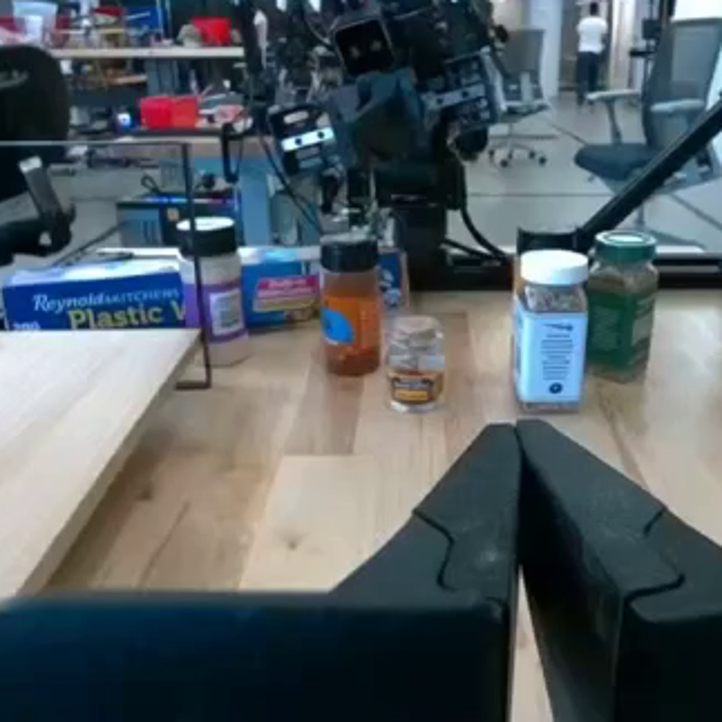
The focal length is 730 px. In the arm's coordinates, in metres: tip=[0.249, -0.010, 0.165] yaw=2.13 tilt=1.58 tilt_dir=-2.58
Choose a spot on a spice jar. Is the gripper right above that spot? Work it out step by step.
Spice jar: at (352, 309)
Going straight down, the gripper lands: below the picture
Gap right in the picture ~ -0.088 m
Gap up in the picture ~ 0.423 m
Picture right, in the arm's axes = (cos(yaw), sin(yaw)) = (cos(2.13), sin(2.13)) = (-0.531, 0.848)
Picture up, in the arm's axes = (-sin(yaw), cos(yaw)) = (-0.848, -0.531)
Move = gap right * picture right + gap up * picture up = -0.088 * (-0.531, 0.848) + 0.423 * (-0.848, -0.531) = (-0.312, -0.299) m
Target = tip + move = (0.249, -0.010) + (-0.312, -0.299) = (-0.063, -0.309) m
Length of the move = sqrt((-0.312)**2 + (-0.299)**2) = 0.432 m
Lined up (within 0.02 m)? 0.432 >= 0.02, so no
